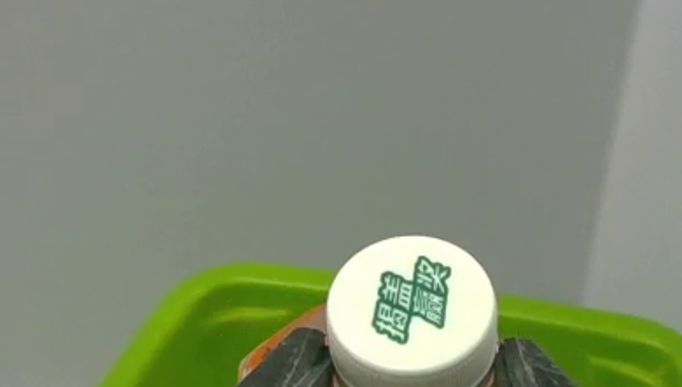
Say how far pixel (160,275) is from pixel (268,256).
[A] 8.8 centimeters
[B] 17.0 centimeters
A
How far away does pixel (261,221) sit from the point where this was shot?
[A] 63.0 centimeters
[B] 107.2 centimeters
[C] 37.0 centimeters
A
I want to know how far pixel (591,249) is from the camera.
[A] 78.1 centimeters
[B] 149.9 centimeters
A
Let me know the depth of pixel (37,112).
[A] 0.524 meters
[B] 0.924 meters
A
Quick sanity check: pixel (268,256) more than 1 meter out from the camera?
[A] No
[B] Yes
A
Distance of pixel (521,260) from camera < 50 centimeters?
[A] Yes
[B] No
B
